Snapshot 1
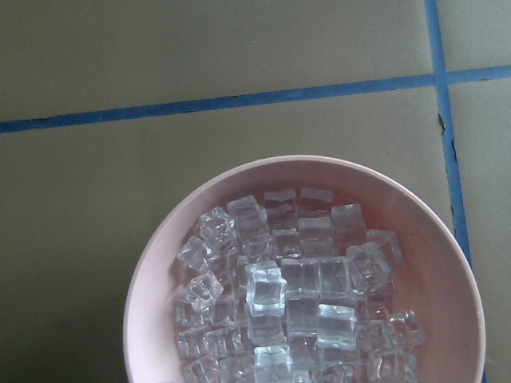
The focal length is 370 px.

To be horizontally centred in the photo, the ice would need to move left.
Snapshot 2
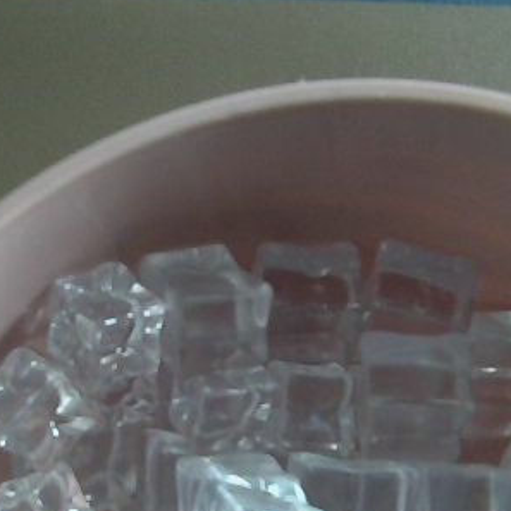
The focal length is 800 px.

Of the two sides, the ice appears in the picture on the left.
